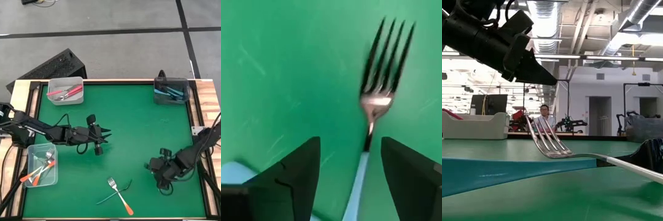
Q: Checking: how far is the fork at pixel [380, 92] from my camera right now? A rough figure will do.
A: 13 centimetres
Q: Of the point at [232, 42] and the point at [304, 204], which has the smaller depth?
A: the point at [304, 204]
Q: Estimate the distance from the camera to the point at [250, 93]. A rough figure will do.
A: 13 centimetres
